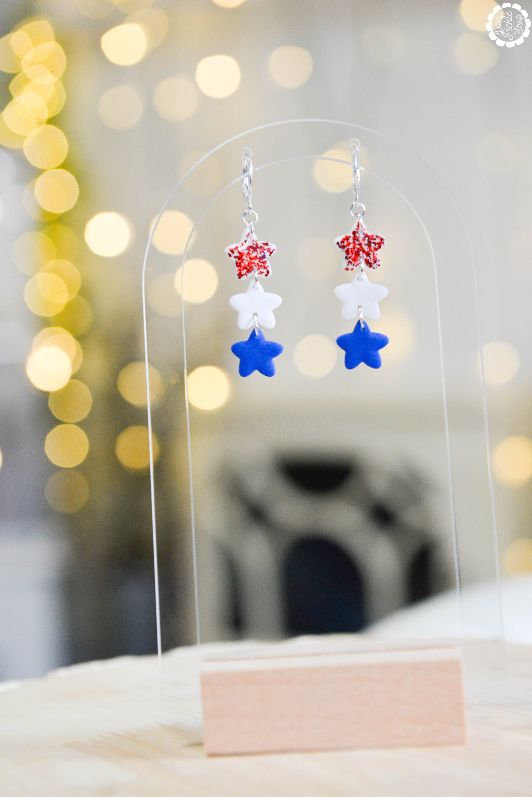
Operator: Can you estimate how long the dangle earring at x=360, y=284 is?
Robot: ~2.5 in.
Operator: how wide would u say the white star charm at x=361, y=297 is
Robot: ~0.6 in.
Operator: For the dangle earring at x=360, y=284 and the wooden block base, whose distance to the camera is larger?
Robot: The dangle earring.
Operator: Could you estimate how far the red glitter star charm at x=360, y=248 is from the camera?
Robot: ~11.9 in.
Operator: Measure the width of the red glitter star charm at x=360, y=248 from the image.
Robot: ~0.5 in.
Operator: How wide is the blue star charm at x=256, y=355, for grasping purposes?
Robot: ~0.5 in.
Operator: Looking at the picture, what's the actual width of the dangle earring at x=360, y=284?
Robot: ~0.6 in.
